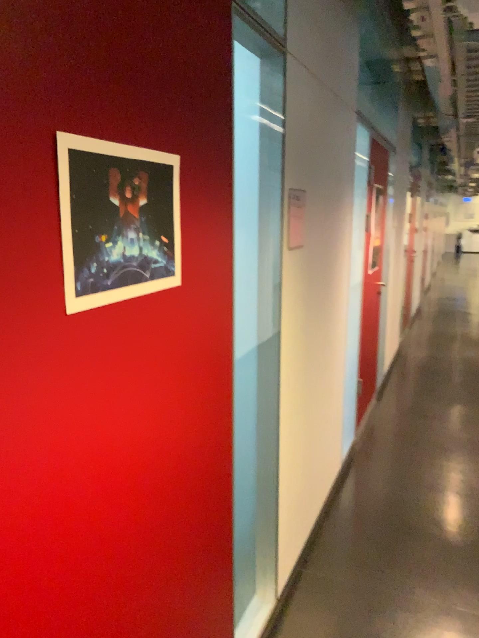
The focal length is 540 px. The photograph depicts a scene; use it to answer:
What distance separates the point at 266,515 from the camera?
7.00ft

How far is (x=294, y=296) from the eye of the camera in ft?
6.57

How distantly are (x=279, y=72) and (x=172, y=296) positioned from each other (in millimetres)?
1072

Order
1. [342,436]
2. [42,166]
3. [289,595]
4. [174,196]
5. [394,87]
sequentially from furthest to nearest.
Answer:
1. [394,87]
2. [342,436]
3. [289,595]
4. [174,196]
5. [42,166]

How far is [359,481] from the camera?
10.7 feet

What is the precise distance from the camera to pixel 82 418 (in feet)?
3.01

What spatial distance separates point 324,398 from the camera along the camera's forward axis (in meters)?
2.86

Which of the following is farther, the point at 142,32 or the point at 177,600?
the point at 177,600

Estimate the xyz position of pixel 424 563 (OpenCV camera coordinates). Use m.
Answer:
(0.87, 1.18, 2.51)

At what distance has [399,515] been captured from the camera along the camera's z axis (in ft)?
9.53

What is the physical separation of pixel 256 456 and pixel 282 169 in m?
1.08

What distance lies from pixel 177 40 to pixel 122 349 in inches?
26.2

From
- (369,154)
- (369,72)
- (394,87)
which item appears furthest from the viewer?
(394,87)

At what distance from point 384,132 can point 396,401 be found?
236 centimetres

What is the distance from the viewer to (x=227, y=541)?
1.62m

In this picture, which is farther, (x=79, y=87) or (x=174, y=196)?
(x=174, y=196)

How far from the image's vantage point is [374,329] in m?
4.06

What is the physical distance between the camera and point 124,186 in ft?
3.21

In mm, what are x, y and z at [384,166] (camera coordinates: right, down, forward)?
(1000, -996, 3676)

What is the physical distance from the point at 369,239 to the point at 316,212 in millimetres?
1399

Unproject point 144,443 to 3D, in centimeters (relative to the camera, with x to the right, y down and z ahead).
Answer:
(-20, 27, 112)

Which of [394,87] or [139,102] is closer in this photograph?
[139,102]

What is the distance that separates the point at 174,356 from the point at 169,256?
229mm
